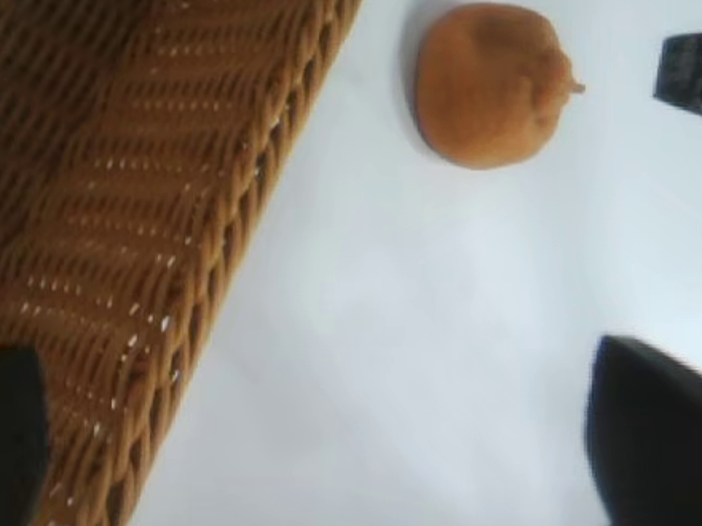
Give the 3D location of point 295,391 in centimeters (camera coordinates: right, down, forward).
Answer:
(-2.4, 5.6, 36.3)

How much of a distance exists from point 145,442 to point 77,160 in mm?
103

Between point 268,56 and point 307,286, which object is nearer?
point 268,56

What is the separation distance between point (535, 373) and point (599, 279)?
0.275 feet

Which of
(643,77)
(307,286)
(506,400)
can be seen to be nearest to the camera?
(307,286)

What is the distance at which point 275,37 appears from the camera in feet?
0.783

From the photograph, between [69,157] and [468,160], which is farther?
[468,160]

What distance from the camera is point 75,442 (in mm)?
208

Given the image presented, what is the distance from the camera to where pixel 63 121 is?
0.264 metres

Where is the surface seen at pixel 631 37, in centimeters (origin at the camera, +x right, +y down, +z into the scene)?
(18.3, -14.8, 54.1)

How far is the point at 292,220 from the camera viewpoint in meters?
0.357

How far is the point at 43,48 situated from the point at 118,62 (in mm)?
25

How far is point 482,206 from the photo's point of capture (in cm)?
44.5

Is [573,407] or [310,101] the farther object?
[573,407]

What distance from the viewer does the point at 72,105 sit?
0.266 m

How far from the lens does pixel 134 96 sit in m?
0.266

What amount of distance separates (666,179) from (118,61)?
42.4 centimetres

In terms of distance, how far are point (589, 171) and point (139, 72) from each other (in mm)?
327

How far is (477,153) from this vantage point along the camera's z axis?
0.393 meters

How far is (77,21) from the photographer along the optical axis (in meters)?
0.266

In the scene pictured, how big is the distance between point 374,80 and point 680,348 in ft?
1.124

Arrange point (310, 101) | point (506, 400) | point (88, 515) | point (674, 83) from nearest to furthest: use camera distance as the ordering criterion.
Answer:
point (88, 515) → point (310, 101) → point (674, 83) → point (506, 400)

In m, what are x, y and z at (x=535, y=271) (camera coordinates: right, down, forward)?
(0.106, 0.005, 0.481)
